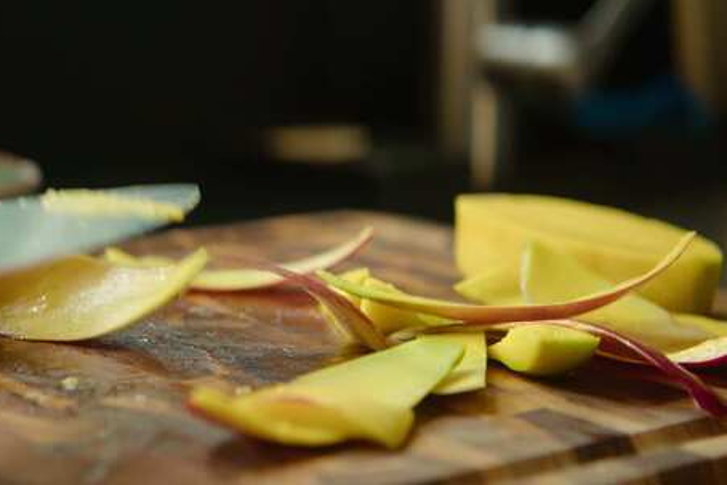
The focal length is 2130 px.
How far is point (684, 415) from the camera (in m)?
0.562
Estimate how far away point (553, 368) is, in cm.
58.5
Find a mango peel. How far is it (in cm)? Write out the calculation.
Position in the image: (510, 309)
Edge pixels: (321, 277), (686, 248)
Size in pixels = sqrt((686 - 321)^2 + (277 - 248)^2) = 366 px
Real size ≈ 10.2 cm
Depth = focal length * real size / size in pixels = 2130 * 10.2 / 366 = 59.4 cm
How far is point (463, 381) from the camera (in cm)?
56.6
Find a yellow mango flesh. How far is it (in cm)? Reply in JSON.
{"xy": [69, 298], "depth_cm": 62.3}
